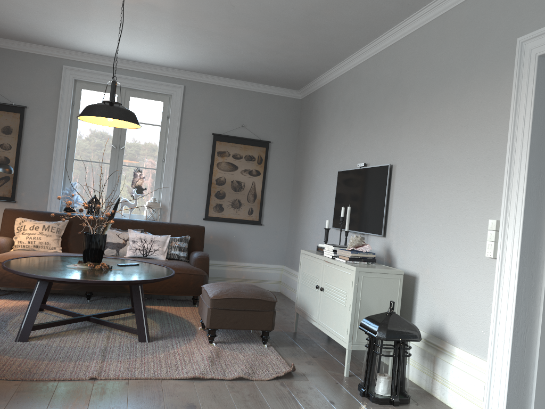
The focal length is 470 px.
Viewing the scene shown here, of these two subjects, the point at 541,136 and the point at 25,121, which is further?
the point at 25,121

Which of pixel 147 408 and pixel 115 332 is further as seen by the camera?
pixel 115 332

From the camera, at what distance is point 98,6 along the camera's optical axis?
4213mm

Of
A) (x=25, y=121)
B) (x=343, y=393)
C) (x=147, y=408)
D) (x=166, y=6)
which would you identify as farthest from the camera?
(x=25, y=121)

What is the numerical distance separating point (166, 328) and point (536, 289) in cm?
277

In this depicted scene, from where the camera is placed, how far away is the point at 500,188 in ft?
8.98

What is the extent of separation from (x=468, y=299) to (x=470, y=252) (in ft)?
0.93

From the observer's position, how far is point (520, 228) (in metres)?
2.55

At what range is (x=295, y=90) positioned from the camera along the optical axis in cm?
639

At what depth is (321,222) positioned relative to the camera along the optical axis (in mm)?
5325

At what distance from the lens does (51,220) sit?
509 centimetres

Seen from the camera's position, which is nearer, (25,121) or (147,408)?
(147,408)

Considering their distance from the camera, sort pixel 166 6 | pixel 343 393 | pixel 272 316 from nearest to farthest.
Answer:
pixel 343 393 < pixel 272 316 < pixel 166 6

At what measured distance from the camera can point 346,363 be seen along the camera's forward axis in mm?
3255

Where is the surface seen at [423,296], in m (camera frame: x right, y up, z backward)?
(1.07, -0.68, -3.34)

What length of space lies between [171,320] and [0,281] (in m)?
1.61

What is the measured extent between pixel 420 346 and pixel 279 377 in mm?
1004

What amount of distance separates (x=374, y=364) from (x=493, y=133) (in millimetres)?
1570

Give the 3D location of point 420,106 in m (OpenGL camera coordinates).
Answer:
(1.14, 0.73, -3.64)

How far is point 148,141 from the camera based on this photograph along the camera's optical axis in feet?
19.7

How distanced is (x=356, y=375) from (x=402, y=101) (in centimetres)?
218

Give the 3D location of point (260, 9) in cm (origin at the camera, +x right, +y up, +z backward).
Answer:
(-10, 159, -392)

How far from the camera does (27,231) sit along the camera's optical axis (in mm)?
4838
